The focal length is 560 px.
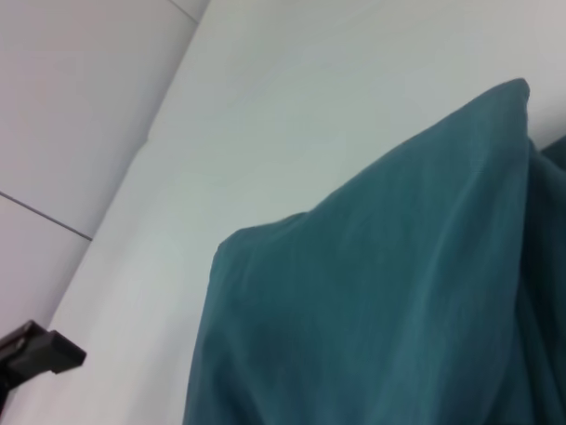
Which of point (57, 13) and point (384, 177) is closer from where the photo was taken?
point (384, 177)

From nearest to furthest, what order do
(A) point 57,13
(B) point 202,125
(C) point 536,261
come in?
(C) point 536,261
(B) point 202,125
(A) point 57,13

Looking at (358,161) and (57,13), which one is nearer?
(358,161)

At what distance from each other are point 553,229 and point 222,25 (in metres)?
0.661

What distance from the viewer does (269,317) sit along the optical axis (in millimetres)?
285

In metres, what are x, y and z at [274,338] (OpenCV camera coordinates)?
(-0.004, 0.062, 0.277)

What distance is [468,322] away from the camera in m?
0.200

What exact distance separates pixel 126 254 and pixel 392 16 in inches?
15.25

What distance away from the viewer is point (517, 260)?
20.8 cm

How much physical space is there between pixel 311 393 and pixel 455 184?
11.2 centimetres

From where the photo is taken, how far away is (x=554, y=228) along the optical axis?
222 mm

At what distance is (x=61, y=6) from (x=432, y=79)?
23.35 inches

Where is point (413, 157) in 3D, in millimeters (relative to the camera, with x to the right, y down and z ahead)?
(62, -26, 266)

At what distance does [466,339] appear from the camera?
7.77 inches

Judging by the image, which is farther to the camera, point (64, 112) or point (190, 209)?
point (64, 112)

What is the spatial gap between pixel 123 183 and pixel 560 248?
26.04 inches

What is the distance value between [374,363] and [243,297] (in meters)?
0.090

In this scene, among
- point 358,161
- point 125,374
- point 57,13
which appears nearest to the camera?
point 358,161

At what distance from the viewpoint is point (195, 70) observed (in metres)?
0.790

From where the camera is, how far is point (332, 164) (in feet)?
1.364

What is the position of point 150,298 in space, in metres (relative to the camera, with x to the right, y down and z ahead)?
(-0.128, 0.082, 0.543)

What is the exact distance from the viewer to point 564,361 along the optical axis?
8.12 inches

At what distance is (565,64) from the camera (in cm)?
29.6
